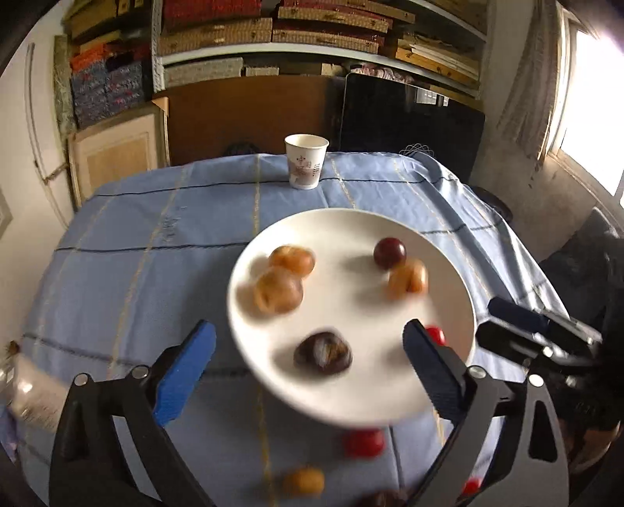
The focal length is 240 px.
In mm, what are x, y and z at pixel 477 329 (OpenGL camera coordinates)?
(101, -43, -113)

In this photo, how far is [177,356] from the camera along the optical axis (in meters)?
0.08

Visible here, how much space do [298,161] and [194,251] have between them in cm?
21.5

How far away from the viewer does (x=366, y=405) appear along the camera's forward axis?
0.16 metres

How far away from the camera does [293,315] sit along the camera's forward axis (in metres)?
0.23

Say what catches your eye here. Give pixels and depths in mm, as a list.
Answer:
- paper cup (305,162): 370 mm
- white plate (273,390): 150 mm

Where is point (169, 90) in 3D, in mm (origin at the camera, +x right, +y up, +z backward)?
(-671, 800, -798)

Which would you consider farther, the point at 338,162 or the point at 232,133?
the point at 232,133

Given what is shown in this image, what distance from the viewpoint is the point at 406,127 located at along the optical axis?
106.7cm

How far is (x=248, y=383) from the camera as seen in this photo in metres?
0.18

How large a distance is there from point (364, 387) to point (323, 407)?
0.05 m

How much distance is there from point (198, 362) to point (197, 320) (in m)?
0.15

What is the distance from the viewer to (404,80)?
1054mm

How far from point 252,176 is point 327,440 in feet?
1.40

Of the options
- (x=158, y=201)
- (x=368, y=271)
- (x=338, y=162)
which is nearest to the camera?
(x=368, y=271)

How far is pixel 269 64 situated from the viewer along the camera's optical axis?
36.04 inches

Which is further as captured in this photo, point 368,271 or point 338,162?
point 338,162

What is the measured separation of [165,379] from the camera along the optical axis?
0.06 m
